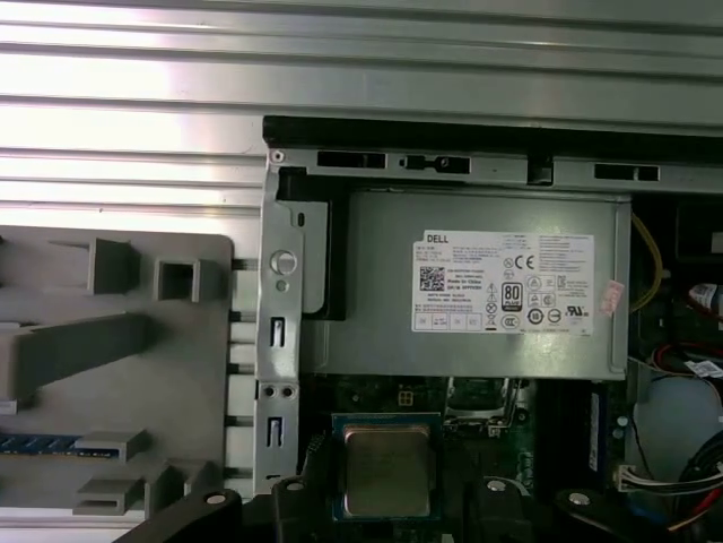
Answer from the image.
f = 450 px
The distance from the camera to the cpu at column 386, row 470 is 0.150 m.
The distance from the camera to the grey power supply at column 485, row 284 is 0.187 m.
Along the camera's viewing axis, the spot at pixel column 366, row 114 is 0.344 m out.
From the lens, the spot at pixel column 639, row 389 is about 0.341 m away.
